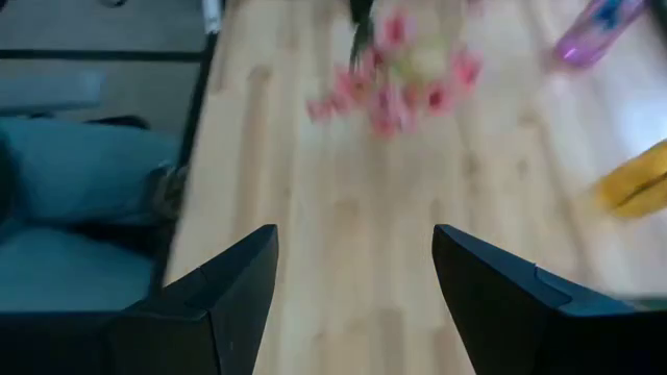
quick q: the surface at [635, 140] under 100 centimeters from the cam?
Yes.

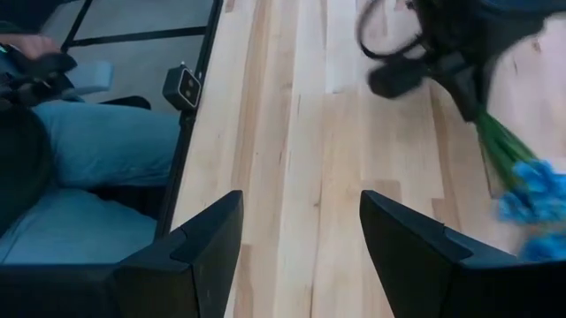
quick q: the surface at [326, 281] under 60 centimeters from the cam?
Yes.

